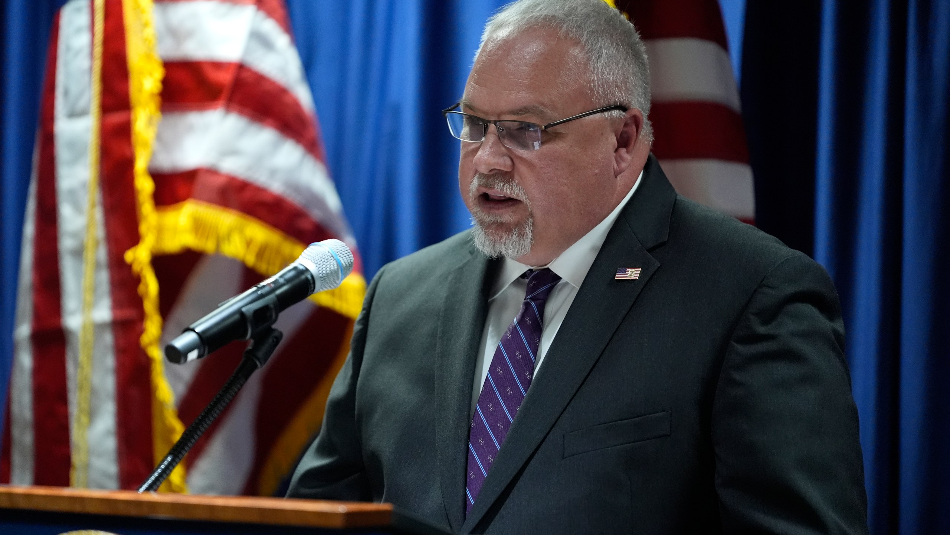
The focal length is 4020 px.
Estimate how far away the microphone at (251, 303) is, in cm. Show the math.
Opposite edges: (167, 359), (350, 250)
True span across the line of sight ≈ 19.6 cm
Apparent span = √((350 − 167)² + (359 − 250)²) = 213 px
Depth = focal length × true span / apparent span = 4020 × 19.6 / 213 = 369.9 cm
